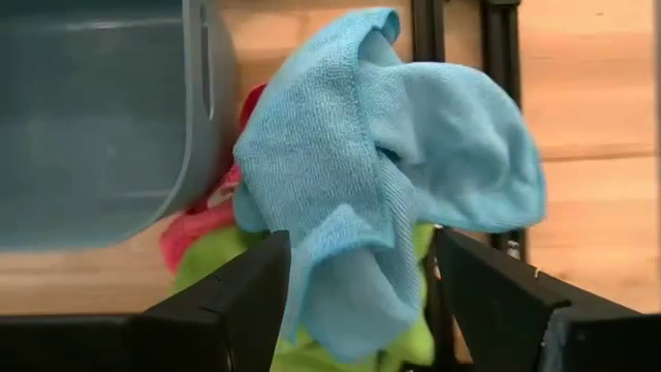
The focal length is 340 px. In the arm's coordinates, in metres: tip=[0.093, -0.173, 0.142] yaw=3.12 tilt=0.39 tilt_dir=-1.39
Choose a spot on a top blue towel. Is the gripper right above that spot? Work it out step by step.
Top blue towel: pixel (392, 177)
Where the gripper would land: (367, 224)
Error right in the picture ~ 0.013 m
Error up in the picture ~ 0.025 m
Picture right, in the arm's axes = (cos(yaw), sin(yaw)) = (cos(3.12), sin(3.12)) = (-1.000, 0.022)
Picture up, in the arm's axes = (-sin(yaw), cos(yaw)) = (-0.022, -1.000)
Move = error right * picture right + error up * picture up = 0.013 * (-1.000, 0.022) + 0.025 * (-0.022, -1.000) = (-0.014, -0.025) m
Goal = tip + move = (0.093, -0.173) + (-0.014, -0.025) = (0.079, -0.198) m
Length of the move = sqrt((-0.014)**2 + (-0.025)**2) = 0.029 m
Lined up (within 0.02 m)? 0.029 >= 0.02, so no
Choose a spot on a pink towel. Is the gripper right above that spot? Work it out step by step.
Pink towel: pixel (196, 233)
Where the gripper would land: (367, 224)
Error right in the picture ~ -0.117 m
Error up in the picture ~ -0.012 m
Picture right, in the arm's axes = (cos(yaw), sin(yaw)) = (cos(3.12), sin(3.12)) = (-1.000, 0.022)
Picture up, in the arm's axes = (-sin(yaw), cos(yaw)) = (-0.022, -1.000)
Move = error right * picture right + error up * picture up = -0.117 * (-1.000, 0.022) + (-0.012) * (-0.022, -1.000) = (0.117, 0.009) m
Goal = tip + move = (0.093, -0.173) + (0.117, 0.009) = (0.210, -0.164) m
Length of the move = sqrt(0.117**2 + 0.009**2) = 0.117 m
Lined up (within 0.02 m)? 0.117 >= 0.02, so no
